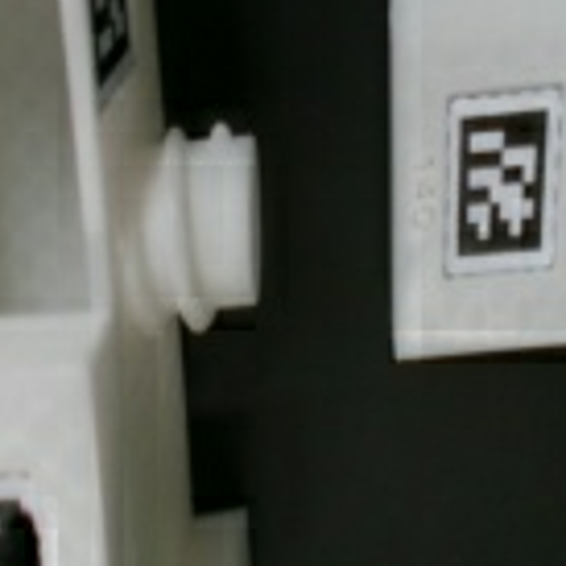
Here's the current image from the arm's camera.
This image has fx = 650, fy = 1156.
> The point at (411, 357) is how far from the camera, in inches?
I'd say 6.3 inches.
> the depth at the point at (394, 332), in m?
Its depth is about 0.159 metres.
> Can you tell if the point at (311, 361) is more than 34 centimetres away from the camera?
No.
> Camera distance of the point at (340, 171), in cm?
16.2 centimetres from the camera.
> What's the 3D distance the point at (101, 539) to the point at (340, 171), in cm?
7.5 centimetres or so.
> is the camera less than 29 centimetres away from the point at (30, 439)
Yes.
